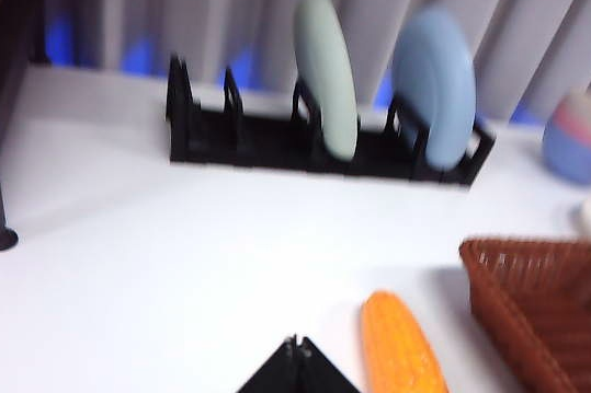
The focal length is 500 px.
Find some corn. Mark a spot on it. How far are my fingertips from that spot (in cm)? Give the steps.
Where the fingertips would meet: pixel (297, 354), depth ≈ 13.3 cm
Corn: pixel (405, 361), depth ≈ 35.2 cm
Forward = object depth - fingertip depth = 35.2 - 13.3 = 21.9 cm
Right of the fingertips ≈ 7.6 cm
Down from the fingertips ≈ 5.0 cm
Straight-line distance = √(forward² + right² + down²) = √(21.9² + 7.6² + 5.0²) = 23.7 cm
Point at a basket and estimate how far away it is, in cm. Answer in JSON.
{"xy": [553, 320], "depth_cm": 48.1}
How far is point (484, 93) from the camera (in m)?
0.904
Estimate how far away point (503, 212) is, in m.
0.647
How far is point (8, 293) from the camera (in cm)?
36.6
